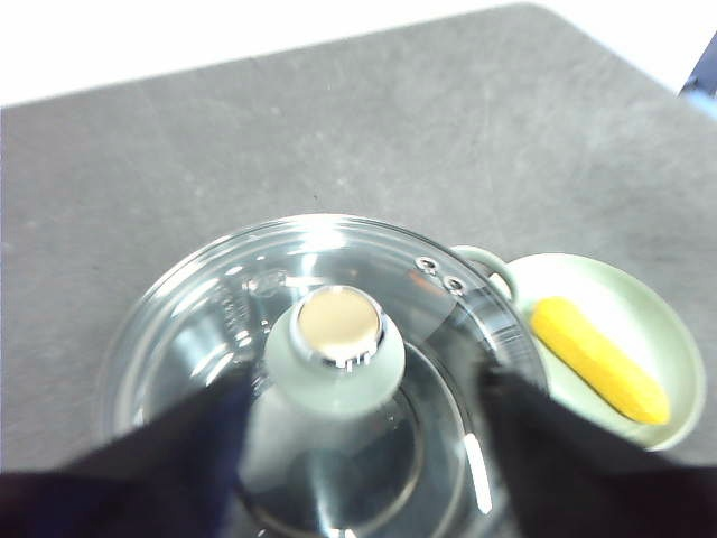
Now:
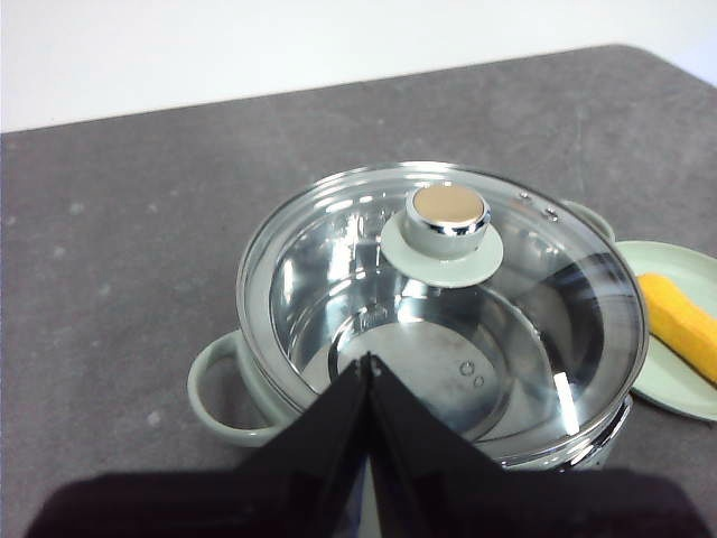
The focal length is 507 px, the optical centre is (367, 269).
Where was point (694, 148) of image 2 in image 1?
[598, 130]
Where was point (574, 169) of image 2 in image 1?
[482, 163]
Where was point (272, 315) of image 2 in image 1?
hidden
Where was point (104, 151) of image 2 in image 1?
out of view
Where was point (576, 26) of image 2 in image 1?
out of view
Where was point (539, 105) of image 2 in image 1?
[445, 83]
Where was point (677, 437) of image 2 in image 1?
hidden
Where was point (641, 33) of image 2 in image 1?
out of view
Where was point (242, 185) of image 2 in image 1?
[116, 207]
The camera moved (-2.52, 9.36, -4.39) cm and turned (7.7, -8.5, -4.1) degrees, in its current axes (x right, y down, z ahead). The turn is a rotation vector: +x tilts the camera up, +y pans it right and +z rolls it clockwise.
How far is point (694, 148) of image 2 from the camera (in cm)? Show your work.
Match in image 1: (598, 130)
Lens distortion: small
With the camera's turn undone = (598, 130) rotated by (-7.7, 8.5, 4.1) degrees = (696, 213)
Parallax in y = 213 − 148 = 65 px
Pixels from centre = 213 − 269 = -56 px
Depth = (focal length × move down − pixels from centre × move ahead) ÷ parallax = (507 × 9.36 − (-56) × (-4.39)) ÷ 65 = (4745.52 − 245.84) ÷ 65 = 4499.68 ÷ 65 = 69.2 cm
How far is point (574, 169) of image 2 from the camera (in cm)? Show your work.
Match in image 1: (482, 163)
Lens distortion: small
With the camera's turn undone = (482, 163) rotated by (-7.7, 8.5, 4.1) degrees = (567, 241)
Parallax in y = 241 − 169 = 72 px
Pixels from centre = 241 − 269 = -28 px
Depth = (focal length × move down − pixels from centre × move ahead) ÷ parallax = (507 × 9.36 − (-28) × (-4.39)) ÷ 72 = (4745.52 − 122.92) ÷ 72 = 4622.6 ÷ 72 = 64.2 cm
